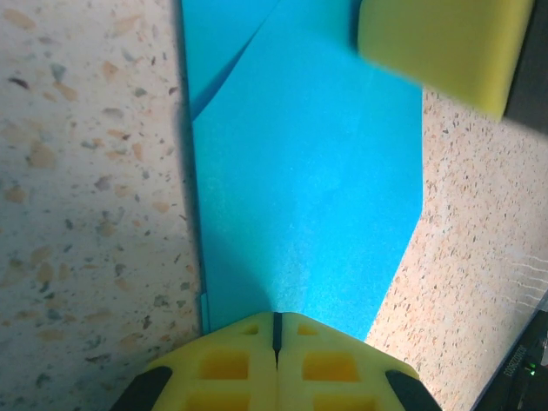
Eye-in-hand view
(1) The paper near 308,190 is how far from the camera?
A: 36.5 cm
B: 9.1 cm
C: 14.5 cm
D: 23.0 cm
Solution: B
(2) From the camera, how far is the spot at 179,328?
A: 27.2 cm
B: 4.0 cm
C: 7.6 cm
D: 14.4 cm
Solution: C
(3) Range to the spot at 339,62?
A: 15.0 cm
B: 5.2 cm
C: 8.8 cm
Solution: C
(4) From the viewpoint of this shot, is the spot at 470,278 under 50 cm away?
A: Yes
B: No
Solution: A
(5) depth of the spot at 177,51
A: 66.2 cm
B: 13.9 cm
C: 6.4 cm
D: 30.4 cm
Solution: C
(6) how far is it the spot at 177,51 to the paper near 308,190
A: 9.2 cm
B: 4.6 cm
C: 1.2 cm
D: 2.3 cm
Solution: B
